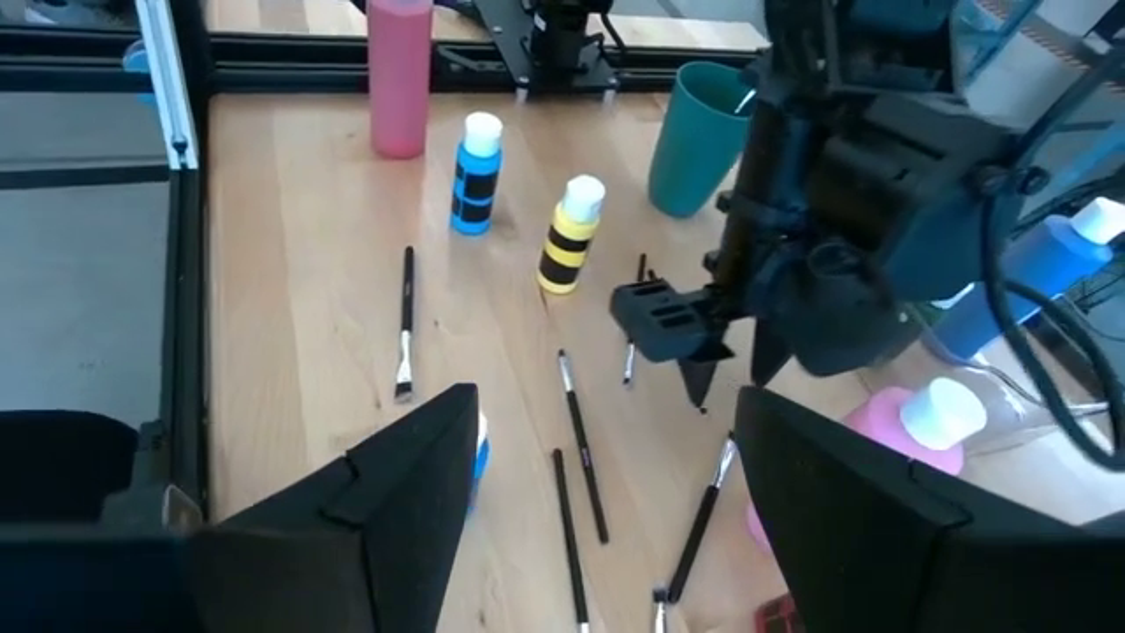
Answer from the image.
**Question:** The white cap at (943, 414) — how wide is it in reality in m? Answer in JSON.
**Answer:** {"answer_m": 0.033}

**Question:** Find the distance between the white cap at (943, 414) and the camera. (in m) Answer in JSON.
**Answer:** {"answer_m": 0.255}

**Question:** Tell me the distance from the viewpoint to the pink paint bottle at (399, 134). (in m) Answer in JSON.
**Answer:** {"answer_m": 0.502}

